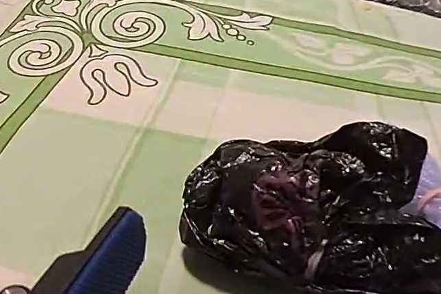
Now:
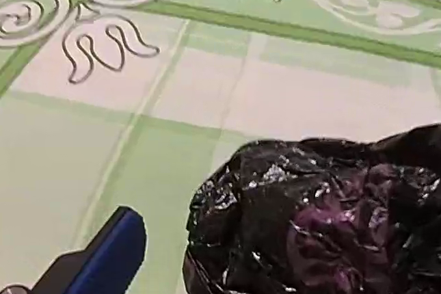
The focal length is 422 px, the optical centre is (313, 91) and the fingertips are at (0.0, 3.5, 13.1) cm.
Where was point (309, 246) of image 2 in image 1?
[266, 200]
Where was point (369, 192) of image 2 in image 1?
[307, 166]
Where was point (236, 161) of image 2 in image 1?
[218, 153]
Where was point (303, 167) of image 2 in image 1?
[264, 153]
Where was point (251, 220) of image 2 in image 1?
[227, 186]
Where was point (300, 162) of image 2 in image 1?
[262, 151]
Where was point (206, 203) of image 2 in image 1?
[196, 180]
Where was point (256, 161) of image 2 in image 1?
[231, 150]
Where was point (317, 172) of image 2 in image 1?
[273, 155]
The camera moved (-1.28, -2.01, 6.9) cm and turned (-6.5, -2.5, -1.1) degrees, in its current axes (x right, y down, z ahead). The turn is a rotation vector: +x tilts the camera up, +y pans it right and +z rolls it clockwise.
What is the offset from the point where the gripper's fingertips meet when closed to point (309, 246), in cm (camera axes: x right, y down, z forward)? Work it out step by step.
Same point in image 1: (266, 200)
Lens distortion: small
Corrected for the turn = (266, 200) rotated by (6.5, 2.5, 1.1) degrees = (284, 149)
Parallax in y = 149 - 246 = -97 px
Pixels from centre = 149 - 91 = 58 px
Depth = (focal length · move down - pixels from centre · move ahead) / parallax = (422 · (-2.01) - 58 · 6.9) / (-97) = (-848.22 - 400.2) / (-97) = -1248.42 / (-97) = 12.9 cm
Right of the camera ≈ -0.1 cm
Down from the camera ≈ 5.0 cm
From the fingertips = (right, down, depth) - fingertips = (-0.1, 5.0, 12.9) - (0.0, 3.5, 13.1) = (-0.1, 1.5, -0.2) cm
Is that point where the fingertips would close? maybe
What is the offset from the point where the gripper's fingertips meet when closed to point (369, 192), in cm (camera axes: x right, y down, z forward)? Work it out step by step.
Same point in image 1: (307, 166)
Lens distortion: small
Corrected for the turn = (307, 166) rotated by (6.5, 2.5, 1.1) degrees = (324, 117)
Parallax in y = 117 - 192 = -75 px
Pixels from centre = 117 - 91 = 26 px
Depth = (focal length · move down - pixels from centre · move ahead) / parallax = (422 · (-2.01) - 26 · 6.9) / (-75) = (-848.22 - 179.4) / (-75) = -1027.62 / (-75) = 13.7 cm
Right of the camera = (x - centre x) · depth / focal length = (369 - 313) · 13.7 / 422 = 1.8 cm
Down from the camera = (y - centre y) · depth / focal length = (192 - 91) · 13.7 / 422 = 3.3 cm
From the fingertips = (right, down, depth) - fingertips = (1.8, 3.3, 13.7) - (0.0, 3.5, 13.1) = (1.8, -0.2, 0.6) cm
Is that point where the fingertips would close? maybe
